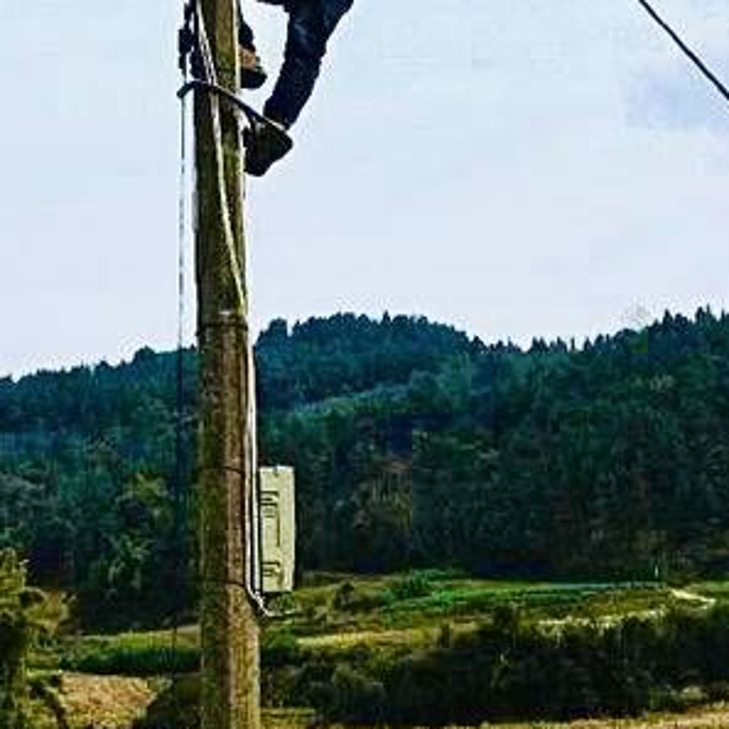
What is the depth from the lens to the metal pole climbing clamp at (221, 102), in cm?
443.4
